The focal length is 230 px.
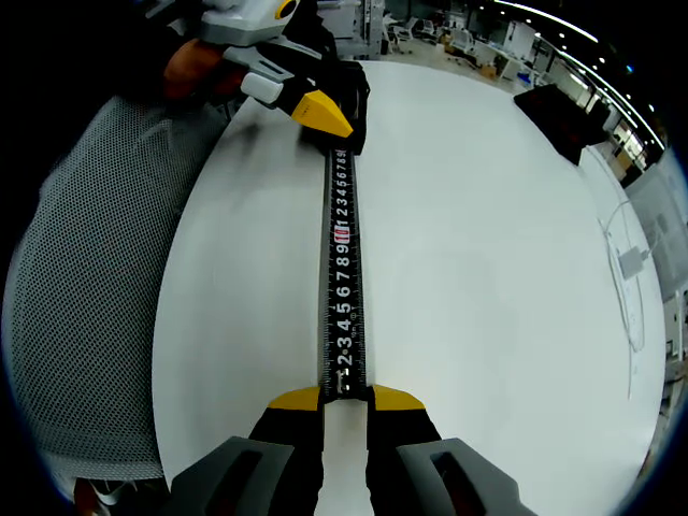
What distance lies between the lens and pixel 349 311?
12.2 cm

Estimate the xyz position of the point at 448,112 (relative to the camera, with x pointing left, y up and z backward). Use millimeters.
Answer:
(-151, 233, -245)

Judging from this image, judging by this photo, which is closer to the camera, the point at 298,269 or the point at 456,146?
the point at 298,269

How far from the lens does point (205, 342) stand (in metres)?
0.137

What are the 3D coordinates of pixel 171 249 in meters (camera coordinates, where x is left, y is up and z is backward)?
(0.163, 0.021, -0.168)

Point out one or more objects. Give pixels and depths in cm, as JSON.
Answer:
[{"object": "blade", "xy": [341, 270], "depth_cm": 13.1}]

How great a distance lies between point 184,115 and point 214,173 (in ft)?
0.399

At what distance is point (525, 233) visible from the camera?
0.169 meters

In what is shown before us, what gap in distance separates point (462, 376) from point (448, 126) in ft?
0.935

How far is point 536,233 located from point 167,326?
0.352 metres

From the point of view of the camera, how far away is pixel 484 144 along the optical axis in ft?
0.716

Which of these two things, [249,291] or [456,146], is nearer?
[249,291]

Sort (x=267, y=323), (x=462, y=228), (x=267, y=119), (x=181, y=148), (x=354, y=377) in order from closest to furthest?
(x=354, y=377) < (x=267, y=323) < (x=462, y=228) < (x=181, y=148) < (x=267, y=119)

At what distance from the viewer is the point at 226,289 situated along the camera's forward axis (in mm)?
152

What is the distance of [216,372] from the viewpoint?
5.08 inches

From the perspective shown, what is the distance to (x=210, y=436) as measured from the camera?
10.9 centimetres

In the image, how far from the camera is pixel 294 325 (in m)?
0.143

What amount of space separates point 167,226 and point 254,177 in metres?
0.111
